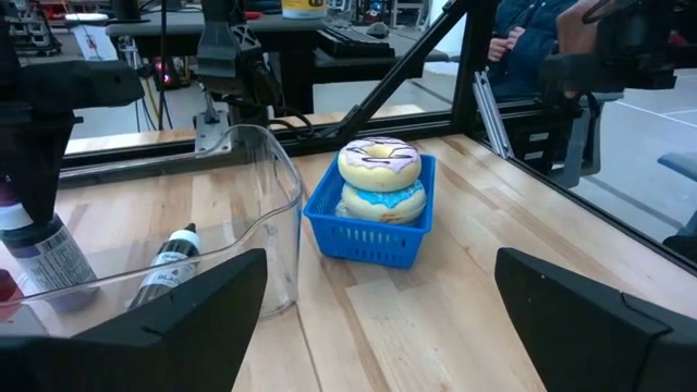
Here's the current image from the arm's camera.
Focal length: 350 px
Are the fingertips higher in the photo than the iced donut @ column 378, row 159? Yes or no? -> no
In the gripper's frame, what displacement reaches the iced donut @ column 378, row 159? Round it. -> right: 0.01m / down: 0.02m / forward: 0.23m
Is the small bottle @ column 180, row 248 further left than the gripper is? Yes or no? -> yes
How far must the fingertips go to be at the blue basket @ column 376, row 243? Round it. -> 0.21m
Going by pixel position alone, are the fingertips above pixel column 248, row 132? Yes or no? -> no
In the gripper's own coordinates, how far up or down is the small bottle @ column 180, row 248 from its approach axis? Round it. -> down: 0.09m
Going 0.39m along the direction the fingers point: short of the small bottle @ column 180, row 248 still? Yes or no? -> no
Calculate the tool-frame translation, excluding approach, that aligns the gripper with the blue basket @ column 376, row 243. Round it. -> right: 0.01m / down: 0.09m
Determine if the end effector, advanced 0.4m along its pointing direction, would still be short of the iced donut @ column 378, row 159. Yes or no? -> no
